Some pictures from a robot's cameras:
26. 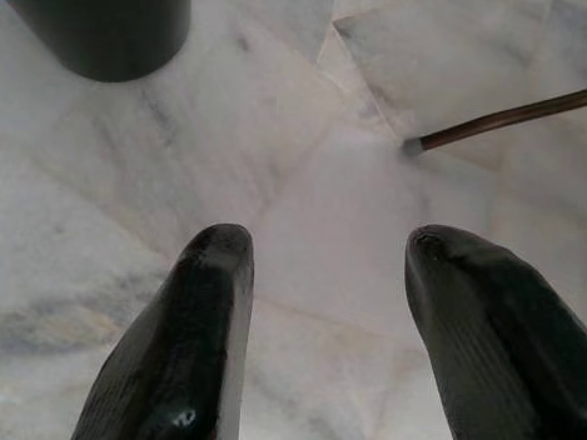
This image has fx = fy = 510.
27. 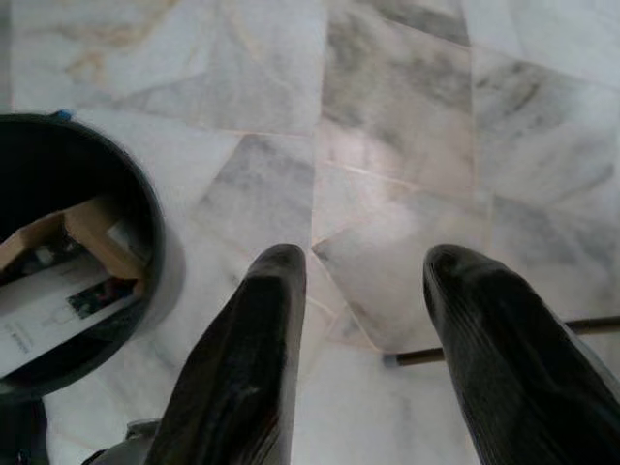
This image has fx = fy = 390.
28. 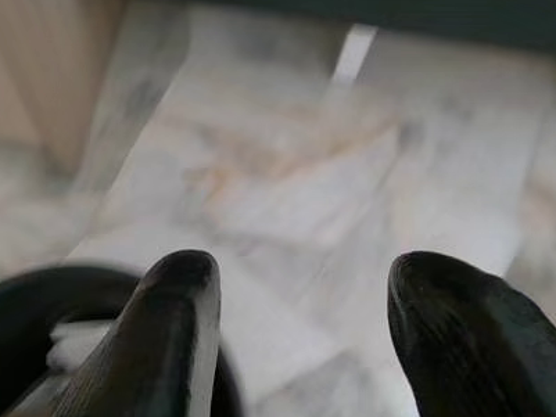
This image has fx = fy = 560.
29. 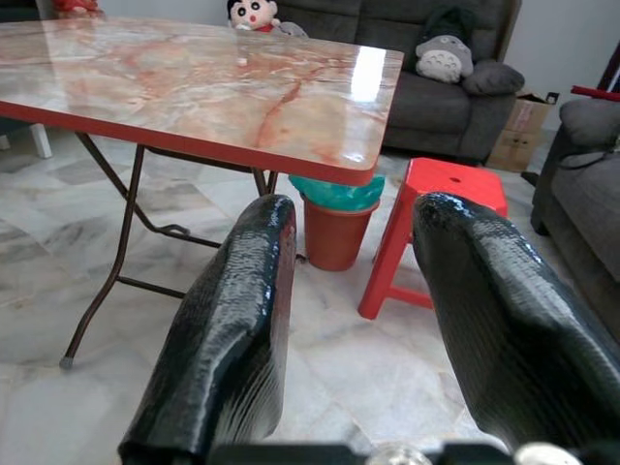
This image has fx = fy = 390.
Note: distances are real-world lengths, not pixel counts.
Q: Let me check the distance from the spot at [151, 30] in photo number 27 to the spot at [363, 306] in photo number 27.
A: 65.4 cm
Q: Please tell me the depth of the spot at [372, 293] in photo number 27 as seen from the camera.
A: 70.6 cm
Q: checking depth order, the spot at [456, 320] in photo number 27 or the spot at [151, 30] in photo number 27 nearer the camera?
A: The spot at [456, 320] in photo number 27
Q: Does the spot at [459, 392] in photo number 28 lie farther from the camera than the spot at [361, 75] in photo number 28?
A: No
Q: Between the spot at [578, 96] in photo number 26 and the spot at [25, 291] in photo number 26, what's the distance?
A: 78.9 cm
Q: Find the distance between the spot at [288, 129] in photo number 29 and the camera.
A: 43.9 cm
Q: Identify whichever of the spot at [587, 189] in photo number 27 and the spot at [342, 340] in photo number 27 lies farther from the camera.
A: The spot at [587, 189] in photo number 27
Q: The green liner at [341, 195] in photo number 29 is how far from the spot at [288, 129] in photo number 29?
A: 76.8 cm
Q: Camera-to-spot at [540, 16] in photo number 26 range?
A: 87.0 cm
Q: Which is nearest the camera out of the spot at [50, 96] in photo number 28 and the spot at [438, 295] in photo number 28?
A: The spot at [438, 295] in photo number 28
